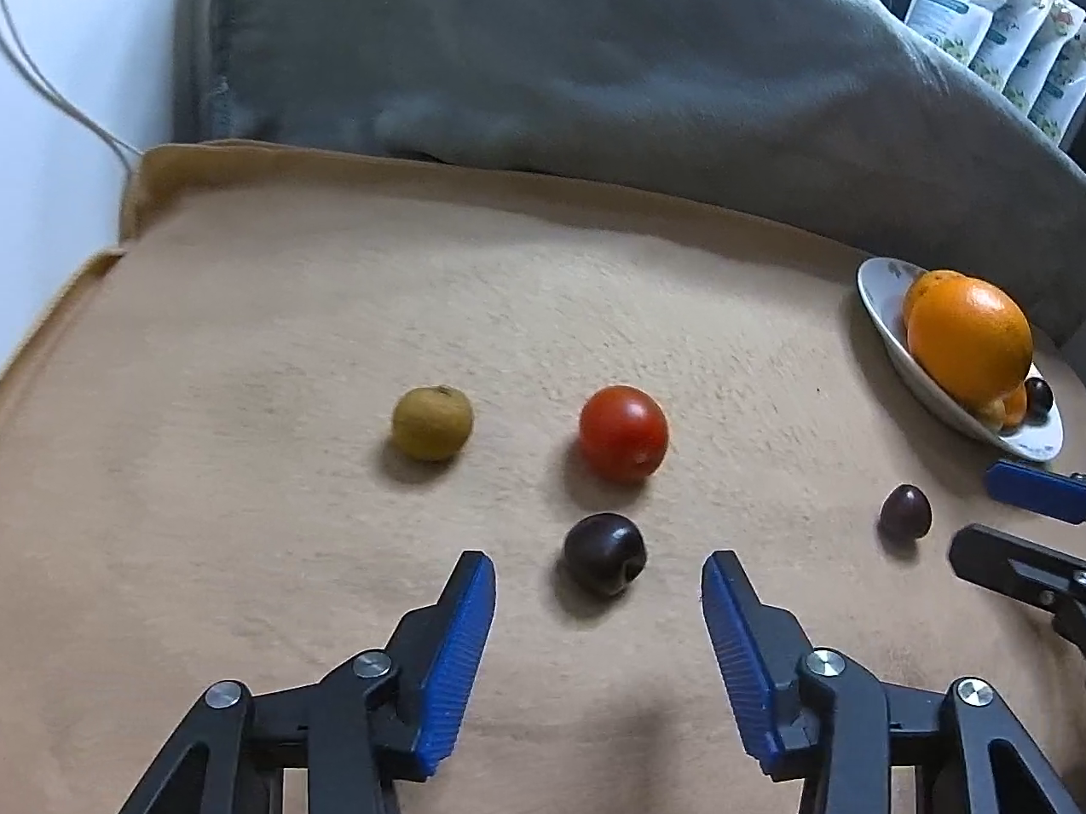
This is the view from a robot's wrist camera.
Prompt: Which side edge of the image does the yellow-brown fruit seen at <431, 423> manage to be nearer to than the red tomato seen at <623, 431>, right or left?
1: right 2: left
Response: 2

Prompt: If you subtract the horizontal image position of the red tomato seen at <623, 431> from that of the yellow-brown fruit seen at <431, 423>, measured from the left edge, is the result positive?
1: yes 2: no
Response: 2

